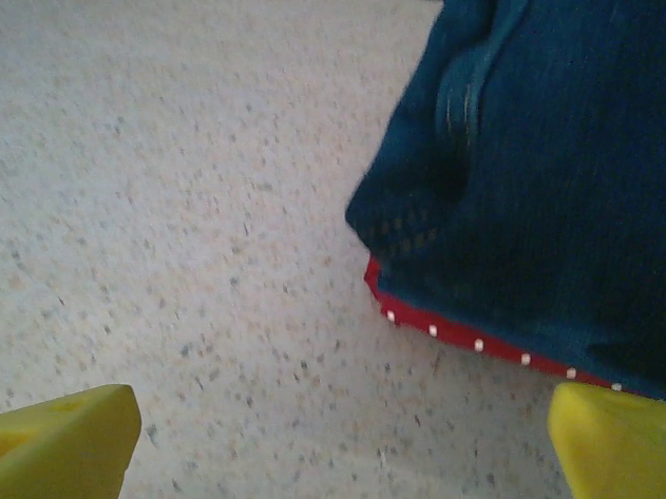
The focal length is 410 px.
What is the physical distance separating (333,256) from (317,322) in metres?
0.036

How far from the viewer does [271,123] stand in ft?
0.844

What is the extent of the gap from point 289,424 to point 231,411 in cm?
2.2

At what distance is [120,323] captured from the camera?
0.559 ft

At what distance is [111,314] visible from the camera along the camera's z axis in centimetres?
17.3

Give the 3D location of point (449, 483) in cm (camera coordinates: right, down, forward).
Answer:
(4.0, 8.0, 13.8)

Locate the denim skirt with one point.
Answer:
(546, 154)

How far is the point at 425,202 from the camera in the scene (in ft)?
0.382

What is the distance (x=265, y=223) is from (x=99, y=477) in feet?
0.458

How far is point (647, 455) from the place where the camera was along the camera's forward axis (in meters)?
0.065

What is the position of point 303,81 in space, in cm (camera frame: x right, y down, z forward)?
(-2.1, -11.7, 28.9)

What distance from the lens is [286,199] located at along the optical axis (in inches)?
8.57

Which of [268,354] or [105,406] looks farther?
[268,354]

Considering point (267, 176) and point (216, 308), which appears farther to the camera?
point (267, 176)

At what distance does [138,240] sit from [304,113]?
13.1 cm

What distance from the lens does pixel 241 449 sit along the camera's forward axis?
0.143 m

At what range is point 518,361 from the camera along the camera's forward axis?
0.144 meters

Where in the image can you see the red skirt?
[461, 333]

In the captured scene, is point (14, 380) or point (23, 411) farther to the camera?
point (14, 380)
